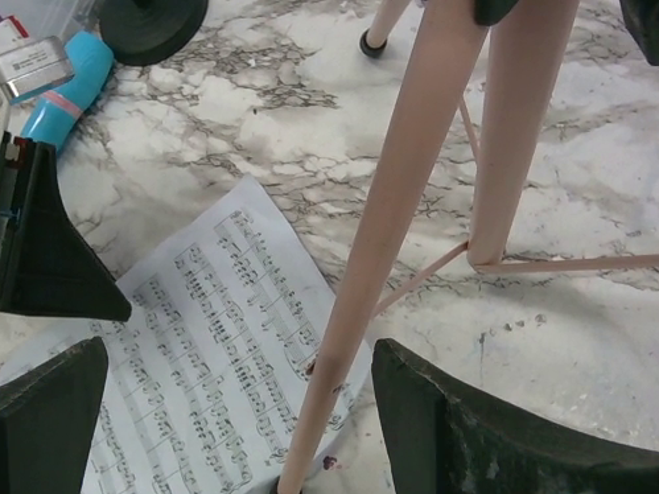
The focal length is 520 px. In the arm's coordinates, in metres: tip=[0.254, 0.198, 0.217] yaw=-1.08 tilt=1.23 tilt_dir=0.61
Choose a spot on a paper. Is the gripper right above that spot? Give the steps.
Paper: at (213, 353)
Where the gripper would land: (354, 413)
Error right in the image ≈ -0.096 m
Error up in the image ≈ 0.045 m
Image right, in the arm's axes = (cos(yaw), sin(yaw)) = (cos(-1.08), sin(-1.08)) = (0.471, -0.882)
Image up, in the arm's axes = (-sin(yaw), cos(yaw)) = (0.882, 0.471)
Move = error right × image right + error up × image up = -0.096 × (0.471, -0.882) + 0.045 × (0.882, 0.471) = (-0.006, 0.106) m
New position = tip + move = (0.254, 0.198) + (-0.006, 0.106) = (0.248, 0.304) m
Length of the move = √((-0.006)² + 0.106²) = 0.106 m
Lined up (within 0.02 m)? 0.106 ≥ 0.02, so no
